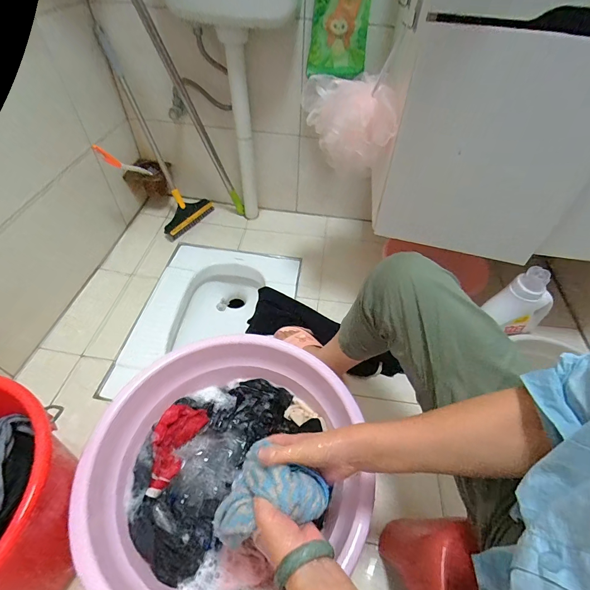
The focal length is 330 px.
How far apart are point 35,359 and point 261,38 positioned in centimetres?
91.1

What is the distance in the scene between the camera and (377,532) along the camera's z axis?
0.65 metres

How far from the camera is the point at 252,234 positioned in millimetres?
1143

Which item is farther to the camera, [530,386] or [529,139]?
[529,139]

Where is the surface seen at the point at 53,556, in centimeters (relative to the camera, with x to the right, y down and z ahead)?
(-35.3, 38.2, 48.5)

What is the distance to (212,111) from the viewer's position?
913mm

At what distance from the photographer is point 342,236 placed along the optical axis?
3.654 ft

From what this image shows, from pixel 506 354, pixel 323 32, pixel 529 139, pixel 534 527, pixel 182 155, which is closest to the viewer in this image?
pixel 534 527

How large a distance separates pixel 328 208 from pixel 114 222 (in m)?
0.70

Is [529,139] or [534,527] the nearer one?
[534,527]

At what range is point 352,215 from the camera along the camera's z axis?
1182mm

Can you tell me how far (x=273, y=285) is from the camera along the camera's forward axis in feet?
3.39

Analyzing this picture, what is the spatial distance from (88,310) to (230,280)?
0.41 m

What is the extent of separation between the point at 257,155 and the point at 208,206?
257 millimetres

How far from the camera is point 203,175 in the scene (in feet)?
3.55

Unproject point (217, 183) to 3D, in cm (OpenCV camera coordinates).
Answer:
(-25.4, -36.6, 109.2)

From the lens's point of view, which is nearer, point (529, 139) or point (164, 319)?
point (529, 139)

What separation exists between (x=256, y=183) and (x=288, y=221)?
0.602ft

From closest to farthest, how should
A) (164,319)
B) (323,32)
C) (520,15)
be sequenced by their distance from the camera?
(520,15) < (323,32) < (164,319)

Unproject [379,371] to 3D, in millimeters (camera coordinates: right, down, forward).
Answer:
(215, 195, 843)

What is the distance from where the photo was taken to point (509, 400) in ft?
1.13

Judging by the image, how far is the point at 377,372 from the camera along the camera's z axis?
0.84m

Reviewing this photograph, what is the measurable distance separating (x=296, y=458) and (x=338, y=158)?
21.94 inches
